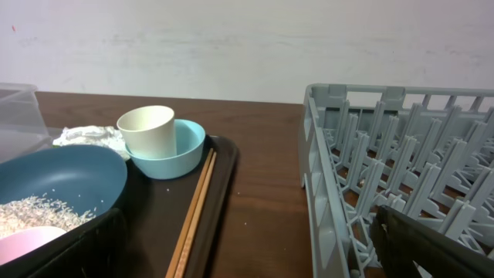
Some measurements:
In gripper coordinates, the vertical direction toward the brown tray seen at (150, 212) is down.
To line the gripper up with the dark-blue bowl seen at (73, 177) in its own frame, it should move 10 in left and 5 in down.
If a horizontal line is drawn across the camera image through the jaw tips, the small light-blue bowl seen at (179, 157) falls above it.
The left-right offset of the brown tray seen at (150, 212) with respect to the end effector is 5 in left.
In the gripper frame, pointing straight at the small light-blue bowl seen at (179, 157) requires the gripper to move down.
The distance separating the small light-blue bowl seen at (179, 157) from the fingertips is 11 in.
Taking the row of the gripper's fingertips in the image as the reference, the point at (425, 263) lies below it.
